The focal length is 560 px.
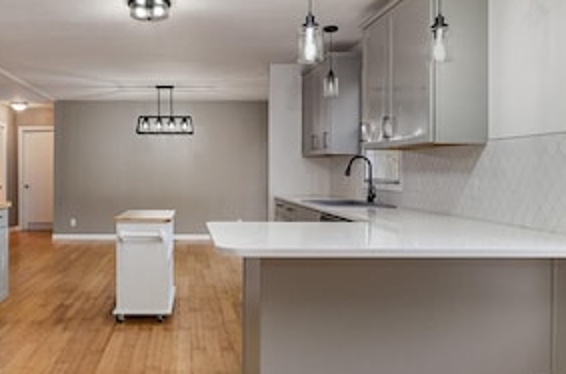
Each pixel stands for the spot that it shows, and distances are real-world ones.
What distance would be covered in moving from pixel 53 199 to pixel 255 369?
7.96 metres

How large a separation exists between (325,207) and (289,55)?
79.5 inches

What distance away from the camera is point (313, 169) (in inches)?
246

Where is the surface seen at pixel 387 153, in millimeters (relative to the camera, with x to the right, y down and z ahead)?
(869, -316, 5165)

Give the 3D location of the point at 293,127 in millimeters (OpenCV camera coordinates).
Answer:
(67, -660, 6140)

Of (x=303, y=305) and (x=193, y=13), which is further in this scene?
(x=193, y=13)

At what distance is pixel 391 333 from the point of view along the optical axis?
2.47 metres

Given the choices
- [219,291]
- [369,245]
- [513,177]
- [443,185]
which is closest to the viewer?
[369,245]

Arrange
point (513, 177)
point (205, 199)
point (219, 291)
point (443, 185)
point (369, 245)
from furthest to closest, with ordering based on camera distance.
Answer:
point (205, 199)
point (219, 291)
point (443, 185)
point (513, 177)
point (369, 245)

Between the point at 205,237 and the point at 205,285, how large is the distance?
3.58 meters

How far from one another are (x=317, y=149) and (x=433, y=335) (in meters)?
3.25

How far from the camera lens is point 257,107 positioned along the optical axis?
943cm

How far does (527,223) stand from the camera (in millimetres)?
2942

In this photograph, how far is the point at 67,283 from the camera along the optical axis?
5714 millimetres

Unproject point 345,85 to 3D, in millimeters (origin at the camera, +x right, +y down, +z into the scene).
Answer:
(533, -954, 5311)

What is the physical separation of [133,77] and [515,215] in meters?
5.14

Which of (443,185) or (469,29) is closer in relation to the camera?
(469,29)

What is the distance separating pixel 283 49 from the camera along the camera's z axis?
214 inches

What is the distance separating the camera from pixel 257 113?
9.41m

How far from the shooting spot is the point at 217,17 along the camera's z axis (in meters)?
4.23

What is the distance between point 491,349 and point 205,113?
7312 mm

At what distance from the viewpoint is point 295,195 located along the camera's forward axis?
6.18m
